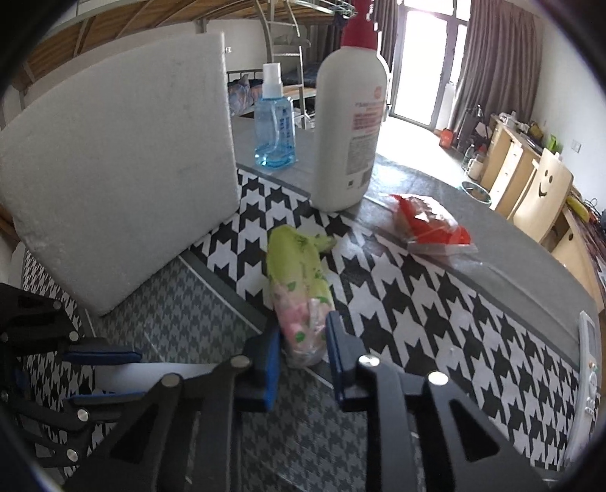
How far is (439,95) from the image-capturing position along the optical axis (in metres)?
2.285

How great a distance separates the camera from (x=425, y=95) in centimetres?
242.8

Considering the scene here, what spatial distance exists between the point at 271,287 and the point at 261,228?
89 mm

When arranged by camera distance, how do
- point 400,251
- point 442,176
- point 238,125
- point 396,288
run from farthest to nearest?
1. point 442,176
2. point 238,125
3. point 400,251
4. point 396,288

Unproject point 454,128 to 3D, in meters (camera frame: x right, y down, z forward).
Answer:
(2.079, -1.791, 2.326)

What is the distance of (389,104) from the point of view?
2749 millimetres

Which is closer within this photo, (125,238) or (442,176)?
(125,238)

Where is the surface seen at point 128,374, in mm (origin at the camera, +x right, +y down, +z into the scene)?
(-110, 73, 101)

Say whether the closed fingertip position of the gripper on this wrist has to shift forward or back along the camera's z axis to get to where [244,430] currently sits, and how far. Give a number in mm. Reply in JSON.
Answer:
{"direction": "back", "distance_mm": 32}

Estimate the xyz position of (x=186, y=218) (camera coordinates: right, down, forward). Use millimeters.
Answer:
(-90, -30, 160)

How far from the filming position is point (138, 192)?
11.6cm

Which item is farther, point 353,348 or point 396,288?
point 396,288

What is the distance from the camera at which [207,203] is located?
6.64 inches

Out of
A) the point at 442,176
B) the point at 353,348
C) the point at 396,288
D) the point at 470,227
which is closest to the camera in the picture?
the point at 353,348

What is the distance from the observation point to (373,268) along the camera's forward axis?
0.556 feet

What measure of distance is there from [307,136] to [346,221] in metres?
0.206

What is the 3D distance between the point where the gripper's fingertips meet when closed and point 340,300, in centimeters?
3.4

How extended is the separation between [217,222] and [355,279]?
12.3cm

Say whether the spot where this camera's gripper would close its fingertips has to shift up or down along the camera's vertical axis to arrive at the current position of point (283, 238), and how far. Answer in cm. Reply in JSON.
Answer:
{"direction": "up", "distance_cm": 4.7}

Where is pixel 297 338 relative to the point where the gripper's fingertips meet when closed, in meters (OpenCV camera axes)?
(-0.004, 0.001, -0.023)

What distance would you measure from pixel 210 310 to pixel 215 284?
20 mm

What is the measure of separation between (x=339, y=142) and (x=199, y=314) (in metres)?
0.157

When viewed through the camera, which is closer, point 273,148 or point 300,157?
point 273,148

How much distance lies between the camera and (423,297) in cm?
15.3

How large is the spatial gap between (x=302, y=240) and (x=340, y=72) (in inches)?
4.74

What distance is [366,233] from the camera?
0.636ft

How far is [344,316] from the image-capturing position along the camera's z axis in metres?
0.145
